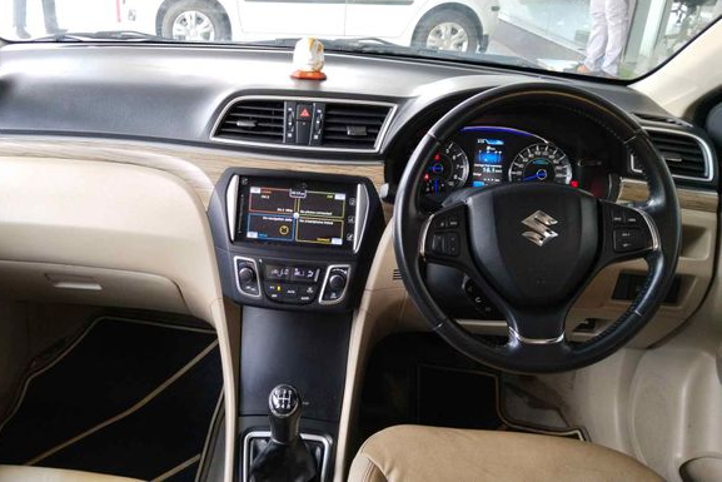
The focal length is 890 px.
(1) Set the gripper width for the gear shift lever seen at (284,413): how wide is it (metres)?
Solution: 0.04
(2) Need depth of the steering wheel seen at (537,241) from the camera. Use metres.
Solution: 1.18
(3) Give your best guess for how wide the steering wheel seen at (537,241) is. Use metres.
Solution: 0.38
